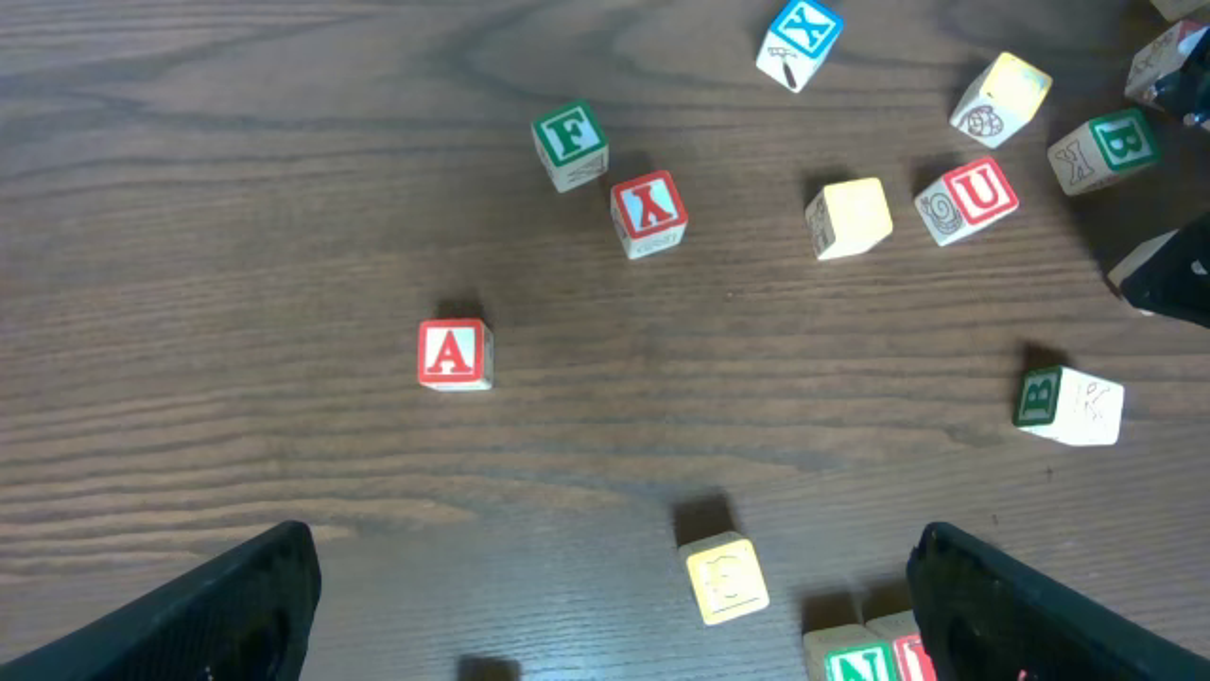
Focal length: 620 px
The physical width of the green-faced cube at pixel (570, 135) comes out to 34 mm.
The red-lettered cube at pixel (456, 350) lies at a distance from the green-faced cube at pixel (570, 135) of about 121 mm.
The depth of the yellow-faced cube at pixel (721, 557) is 270 mm.
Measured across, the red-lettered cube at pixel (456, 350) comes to 34 mm.
